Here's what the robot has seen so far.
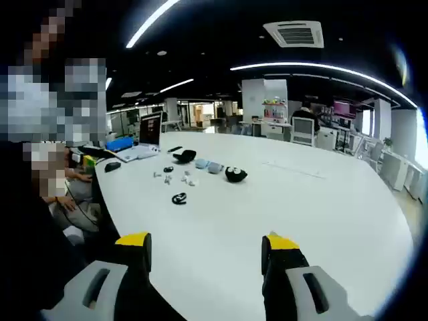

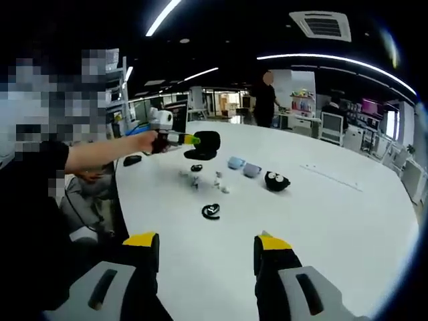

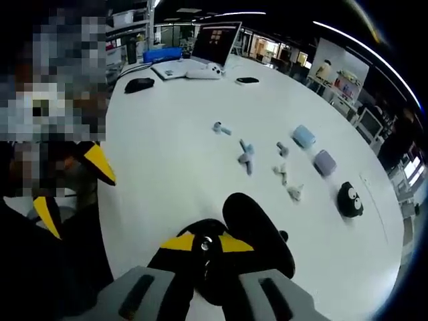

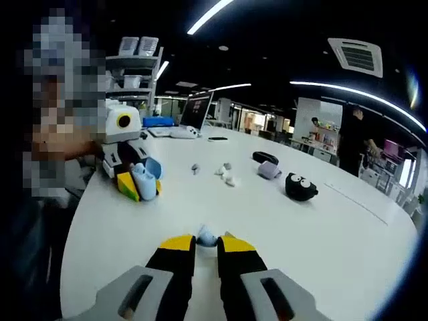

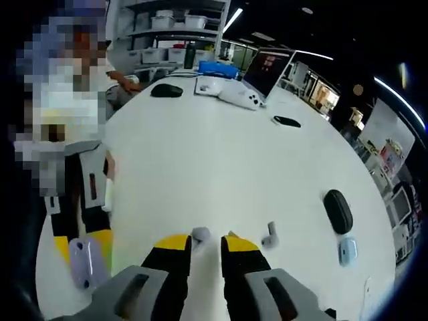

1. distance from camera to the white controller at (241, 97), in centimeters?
37.8
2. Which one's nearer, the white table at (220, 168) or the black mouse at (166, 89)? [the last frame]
white table
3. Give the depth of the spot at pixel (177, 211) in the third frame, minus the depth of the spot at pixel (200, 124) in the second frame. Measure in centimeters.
-127.1
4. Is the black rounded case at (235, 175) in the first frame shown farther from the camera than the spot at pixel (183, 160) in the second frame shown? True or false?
false
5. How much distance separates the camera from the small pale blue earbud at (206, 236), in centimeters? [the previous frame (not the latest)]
11.6
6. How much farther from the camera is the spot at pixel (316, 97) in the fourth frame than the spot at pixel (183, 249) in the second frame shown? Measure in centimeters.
310.5
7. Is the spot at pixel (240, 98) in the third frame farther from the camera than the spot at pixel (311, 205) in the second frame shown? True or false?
true
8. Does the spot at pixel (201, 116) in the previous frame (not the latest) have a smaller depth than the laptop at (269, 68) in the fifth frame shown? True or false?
false
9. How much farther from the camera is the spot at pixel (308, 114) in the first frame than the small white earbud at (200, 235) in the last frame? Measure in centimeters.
185.8
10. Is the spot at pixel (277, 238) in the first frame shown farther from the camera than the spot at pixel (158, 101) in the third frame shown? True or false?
false
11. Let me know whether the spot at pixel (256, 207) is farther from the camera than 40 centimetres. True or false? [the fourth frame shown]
false
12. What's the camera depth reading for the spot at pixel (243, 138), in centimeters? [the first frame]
109.3
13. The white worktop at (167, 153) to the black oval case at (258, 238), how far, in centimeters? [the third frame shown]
16.9
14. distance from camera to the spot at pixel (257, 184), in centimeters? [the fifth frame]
19.6
